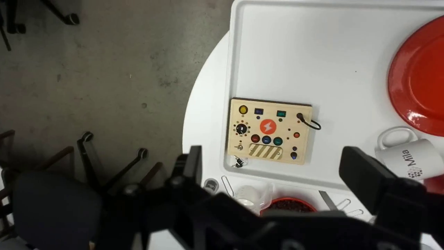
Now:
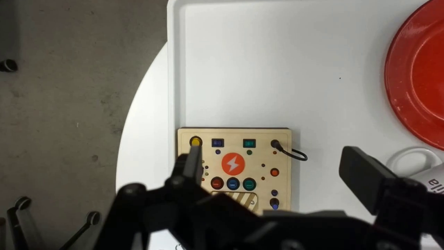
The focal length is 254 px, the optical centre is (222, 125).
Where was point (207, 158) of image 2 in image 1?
[250, 121]
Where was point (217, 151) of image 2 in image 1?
[257, 117]
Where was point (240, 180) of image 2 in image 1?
[272, 138]
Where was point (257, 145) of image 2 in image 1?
[286, 115]
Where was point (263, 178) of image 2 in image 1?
[288, 138]
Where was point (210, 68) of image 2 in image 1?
[258, 56]
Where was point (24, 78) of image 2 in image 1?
[85, 31]
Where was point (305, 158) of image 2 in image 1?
[319, 128]
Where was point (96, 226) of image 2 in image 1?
[145, 159]
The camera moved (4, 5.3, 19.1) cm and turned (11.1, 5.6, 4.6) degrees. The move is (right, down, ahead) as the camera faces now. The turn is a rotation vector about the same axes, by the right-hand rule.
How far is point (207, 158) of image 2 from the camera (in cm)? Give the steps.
Same point in image 1: (250, 121)
Lens distortion: small
Without the rotation = (250, 121) rotated by (-11.1, -5.6, -4.6) degrees = (227, 169)
Disparity in x = 227 - 207 = 20 px
Pixels from centre = 227 - 222 = 5 px
Depth = (focal length * move right - pixels from centre * move ahead) / disparity = (254 * 4 - 5 * 19.1) / 20 = (1016 - 95.5) / 20 = 920.5 / 20 = 46.0 cm
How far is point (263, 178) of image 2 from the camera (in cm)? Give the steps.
Same point in image 1: (288, 138)
Lens distortion: small
Without the rotation = (288, 138) rotated by (-11.1, -5.6, -4.6) degrees = (266, 183)
Disparity in y = 183 - 178 = 5 px, too small to triangulate
Estimated depth: about 44.2 cm
